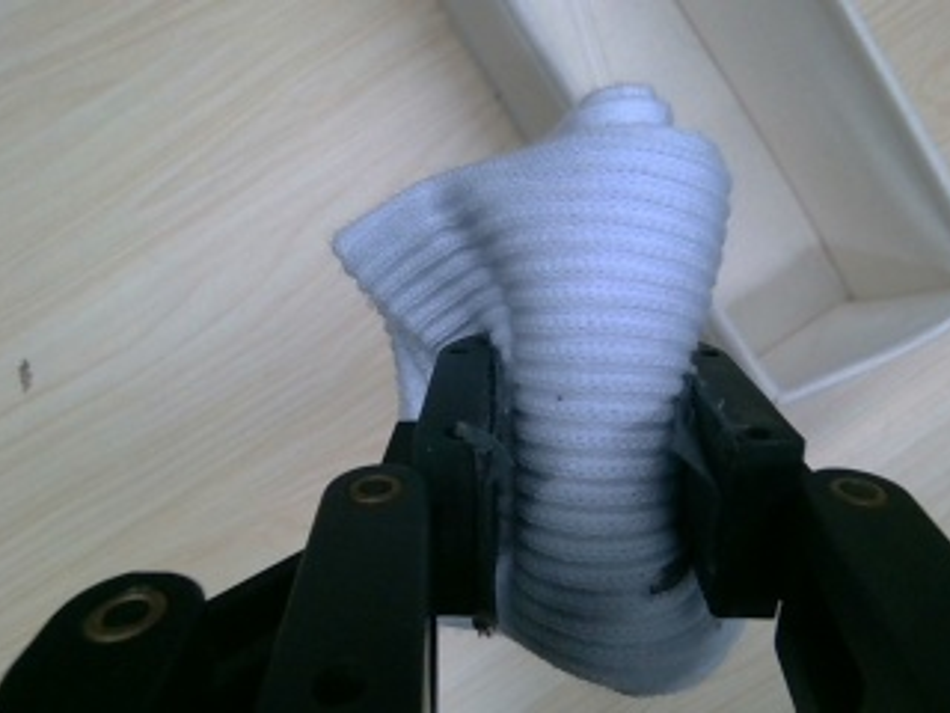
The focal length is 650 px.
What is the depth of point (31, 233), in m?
0.317
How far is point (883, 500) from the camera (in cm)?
7.0
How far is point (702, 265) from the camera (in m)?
0.100
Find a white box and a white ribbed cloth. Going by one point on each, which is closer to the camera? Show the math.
White box: pixel (862, 265), depth ≈ 30.2 cm
White ribbed cloth: pixel (550, 248), depth ≈ 9.5 cm
Depths: 9.5 < 30.2
Closer: white ribbed cloth
